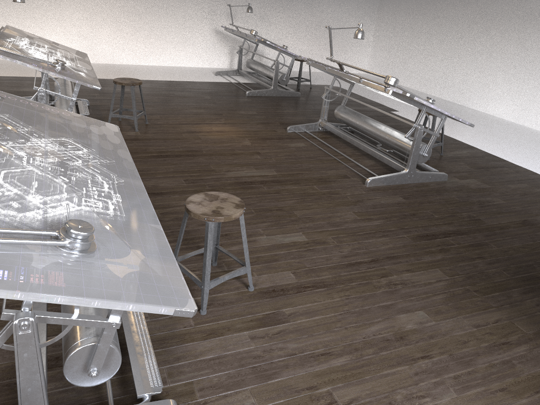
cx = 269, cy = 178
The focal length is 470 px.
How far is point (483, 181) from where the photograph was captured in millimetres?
4809

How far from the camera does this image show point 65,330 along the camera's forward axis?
155 centimetres

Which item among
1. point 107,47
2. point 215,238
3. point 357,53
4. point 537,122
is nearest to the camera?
point 215,238

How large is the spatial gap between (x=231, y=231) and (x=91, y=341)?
1.67 metres

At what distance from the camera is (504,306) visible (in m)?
2.76

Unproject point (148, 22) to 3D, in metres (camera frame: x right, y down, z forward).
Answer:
(-2.34, -2.99, 9.01)

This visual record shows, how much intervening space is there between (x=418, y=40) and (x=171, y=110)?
597cm

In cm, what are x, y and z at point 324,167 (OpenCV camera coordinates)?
(55, -10, 470)

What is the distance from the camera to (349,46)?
10.9 meters

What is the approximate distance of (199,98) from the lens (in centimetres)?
698

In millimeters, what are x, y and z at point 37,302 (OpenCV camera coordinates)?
(-1070, 574, 2145)

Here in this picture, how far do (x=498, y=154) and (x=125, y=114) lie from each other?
467 centimetres

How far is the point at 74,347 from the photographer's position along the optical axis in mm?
1640

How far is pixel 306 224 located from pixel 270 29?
24.5 ft

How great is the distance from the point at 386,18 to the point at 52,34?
7.00 meters

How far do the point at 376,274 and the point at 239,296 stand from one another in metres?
0.91

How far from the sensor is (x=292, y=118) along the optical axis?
646cm

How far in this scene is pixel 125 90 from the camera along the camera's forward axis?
6.96 metres

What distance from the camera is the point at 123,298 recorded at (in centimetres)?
136

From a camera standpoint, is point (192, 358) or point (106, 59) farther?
point (106, 59)

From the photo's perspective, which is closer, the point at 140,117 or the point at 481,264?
the point at 481,264

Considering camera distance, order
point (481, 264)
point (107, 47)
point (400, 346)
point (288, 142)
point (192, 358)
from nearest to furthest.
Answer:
point (192, 358), point (400, 346), point (481, 264), point (288, 142), point (107, 47)

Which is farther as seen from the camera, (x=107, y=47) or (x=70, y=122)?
(x=107, y=47)
